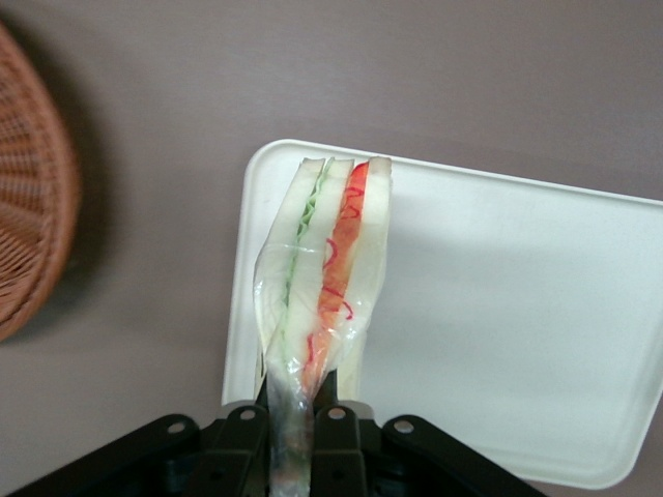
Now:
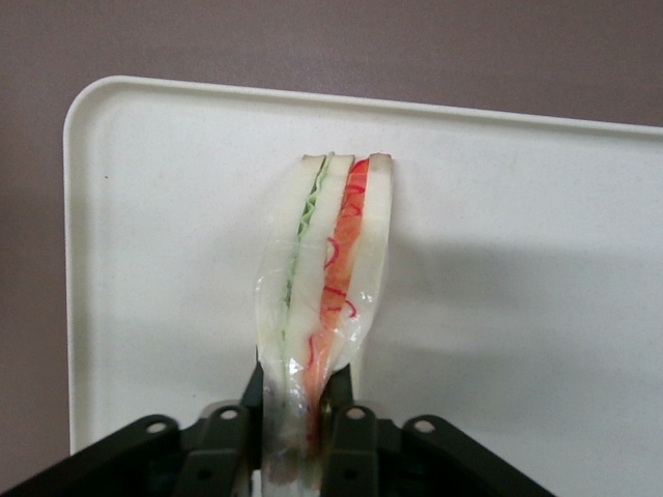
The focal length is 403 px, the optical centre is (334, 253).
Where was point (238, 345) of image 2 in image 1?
hidden
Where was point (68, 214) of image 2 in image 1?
[240, 225]
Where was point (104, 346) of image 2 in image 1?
[251, 314]
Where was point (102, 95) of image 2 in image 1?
[271, 149]
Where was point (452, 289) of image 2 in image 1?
[487, 281]
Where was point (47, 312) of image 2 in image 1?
[211, 290]
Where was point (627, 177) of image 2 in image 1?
[595, 217]
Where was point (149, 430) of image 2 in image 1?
on the gripper
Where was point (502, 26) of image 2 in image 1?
[530, 124]
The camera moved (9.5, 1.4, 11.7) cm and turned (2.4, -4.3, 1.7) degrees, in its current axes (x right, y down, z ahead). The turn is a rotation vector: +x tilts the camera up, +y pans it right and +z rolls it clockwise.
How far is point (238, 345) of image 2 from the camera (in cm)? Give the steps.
In image 1: hidden, so can't triangulate
Depth: about 23.2 cm
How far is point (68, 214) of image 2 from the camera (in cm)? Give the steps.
In image 1: (240, 225)
Lens distortion: small
With the camera's turn undone = (240, 225) rotated by (-2.4, 4.3, -1.7) degrees = (271, 245)
Parallax in x = 271 - 68 = 203 px
Pixels from centre = 271 - 334 = -63 px
Depth = (focal length * move right - pixels from centre * move ahead) / parallax = (403 * 9.5 - (-63) * 11.7) / 203 = (3828.5 - (-737.1)) / 203 = 4565.6 / 203 = 22.5 cm
